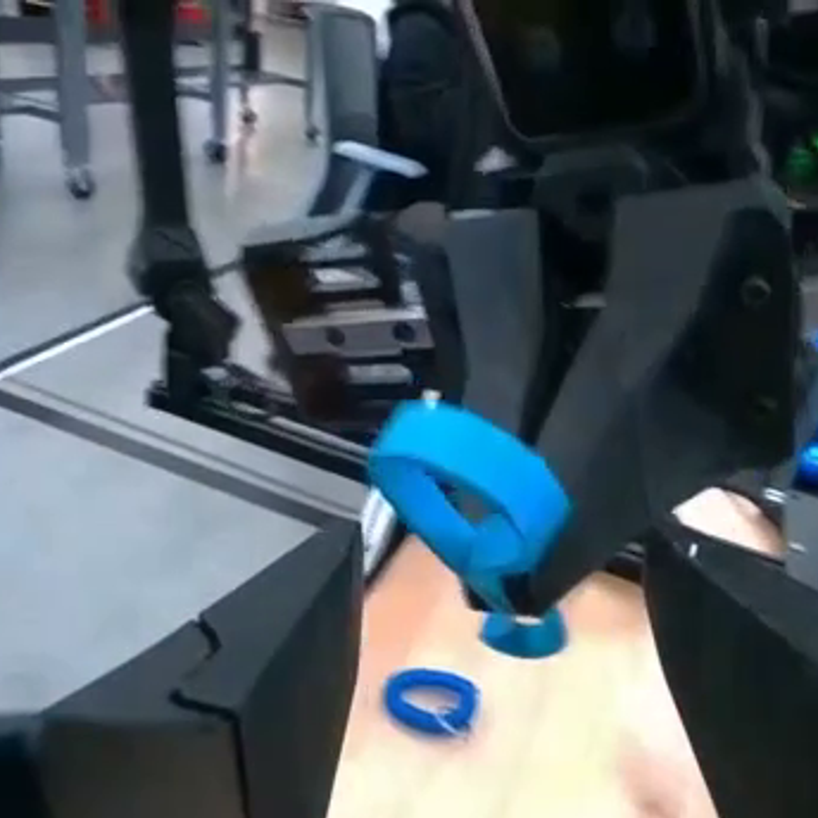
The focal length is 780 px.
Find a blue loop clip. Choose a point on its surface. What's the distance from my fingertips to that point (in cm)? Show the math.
Where the fingertips would meet: at (516, 555), depth ≈ 10.9 cm
Blue loop clip: at (441, 724), depth ≈ 46.4 cm
Ahead = object depth − fingertip depth = 46.4 − 10.9 = 35.5 cm
Right of the fingertips ≈ -1.1 cm
Down from the fingertips ≈ 16.2 cm
Straight-line distance = √(ahead² + right² + down²) = √(35.5² + (-1.1)² + 16.2²) = 39.0 cm
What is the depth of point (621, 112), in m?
0.163
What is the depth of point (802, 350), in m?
0.142
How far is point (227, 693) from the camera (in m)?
0.060
